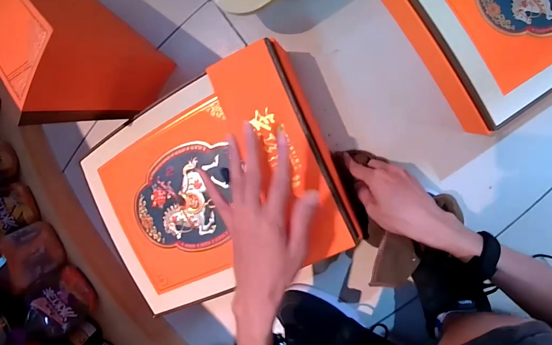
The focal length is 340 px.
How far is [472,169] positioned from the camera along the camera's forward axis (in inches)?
17.67

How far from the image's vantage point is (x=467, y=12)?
322 millimetres

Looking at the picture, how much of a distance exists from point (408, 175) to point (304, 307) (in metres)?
0.264

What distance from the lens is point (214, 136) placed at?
1.357 ft

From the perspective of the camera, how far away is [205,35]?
50.8 cm

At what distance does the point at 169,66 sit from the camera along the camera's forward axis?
520 mm

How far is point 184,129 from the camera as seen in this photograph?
0.421 meters

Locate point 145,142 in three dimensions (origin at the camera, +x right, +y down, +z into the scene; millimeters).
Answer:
(-183, -40, 434)

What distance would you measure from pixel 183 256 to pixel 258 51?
286 mm

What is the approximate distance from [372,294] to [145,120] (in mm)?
444

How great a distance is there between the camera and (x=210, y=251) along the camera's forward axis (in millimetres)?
440

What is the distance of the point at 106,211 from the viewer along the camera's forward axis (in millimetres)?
467

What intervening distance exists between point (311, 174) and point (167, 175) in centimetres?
19.4

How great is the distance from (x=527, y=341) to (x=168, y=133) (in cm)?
43.2

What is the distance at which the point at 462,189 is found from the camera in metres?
0.456

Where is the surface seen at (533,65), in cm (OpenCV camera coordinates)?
(31.0, -14.0, 30.8)

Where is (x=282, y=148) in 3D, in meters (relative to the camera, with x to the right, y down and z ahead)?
(0.006, -0.024, 0.336)
